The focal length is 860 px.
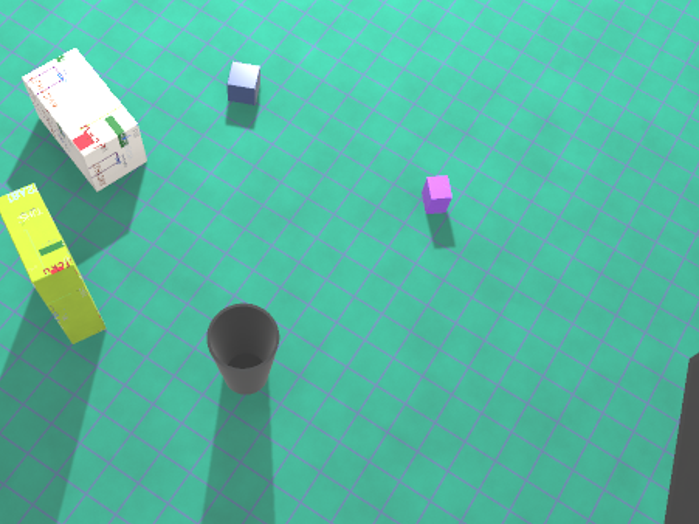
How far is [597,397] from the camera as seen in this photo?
90.2 centimetres

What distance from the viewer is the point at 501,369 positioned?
2.968 ft

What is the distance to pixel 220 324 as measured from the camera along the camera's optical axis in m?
0.80

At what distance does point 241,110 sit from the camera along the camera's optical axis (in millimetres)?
1006

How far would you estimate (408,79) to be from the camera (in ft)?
3.43

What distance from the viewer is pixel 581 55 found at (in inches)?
42.59

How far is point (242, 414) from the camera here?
860 millimetres

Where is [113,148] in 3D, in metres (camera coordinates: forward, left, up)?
(0.903, 0.248, 0.120)

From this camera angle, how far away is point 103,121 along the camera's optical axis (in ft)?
2.94

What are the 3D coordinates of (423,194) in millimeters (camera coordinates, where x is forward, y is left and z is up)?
(972, -83, 76)

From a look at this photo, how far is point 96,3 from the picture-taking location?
1.05 m

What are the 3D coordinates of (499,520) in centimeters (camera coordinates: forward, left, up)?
(84.1, -14.8, -25.5)
